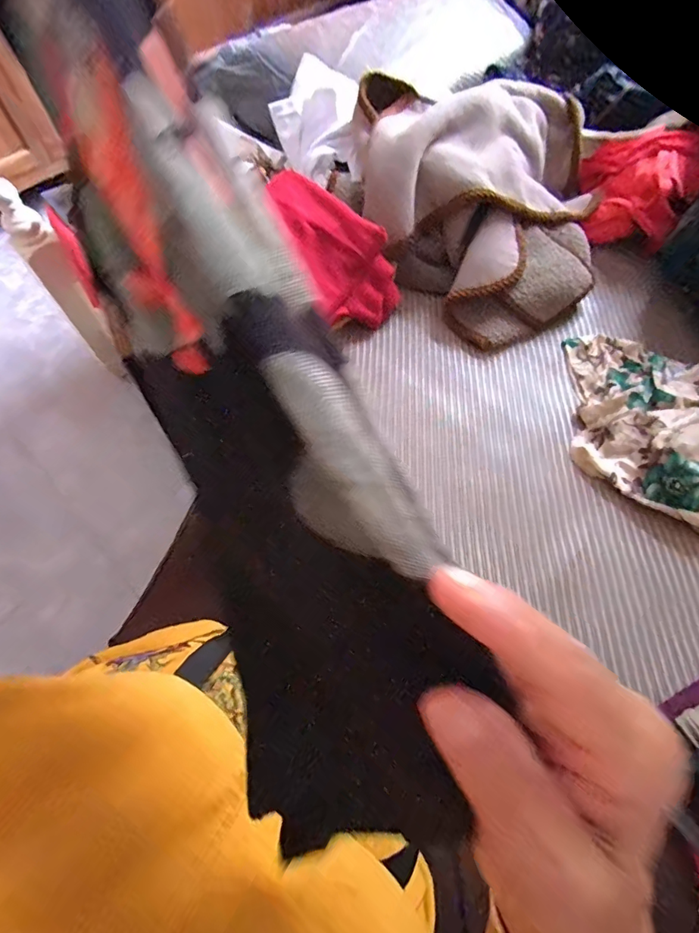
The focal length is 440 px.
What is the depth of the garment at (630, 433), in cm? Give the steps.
Endpoints: (566, 339), (698, 531)
True span ≈ 29.4 cm
Apparent span = √((698 - 566)² + (531 - 339)²) = 233 px
Depth = focal length × true span / apparent span = 440 × 29.4 / 233 = 55.5 cm
